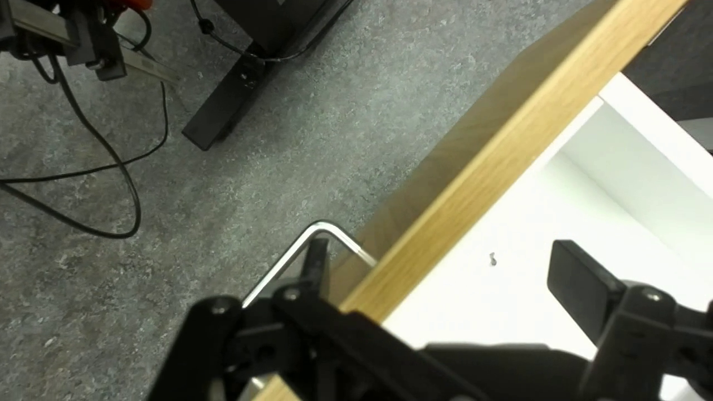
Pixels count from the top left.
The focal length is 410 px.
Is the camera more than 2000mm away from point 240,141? no
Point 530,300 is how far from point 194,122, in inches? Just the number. 33.9
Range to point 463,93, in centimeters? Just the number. 99.6
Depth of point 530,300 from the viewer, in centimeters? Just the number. 28.9
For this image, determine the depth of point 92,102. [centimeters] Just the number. 101.6
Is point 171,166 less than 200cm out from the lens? yes
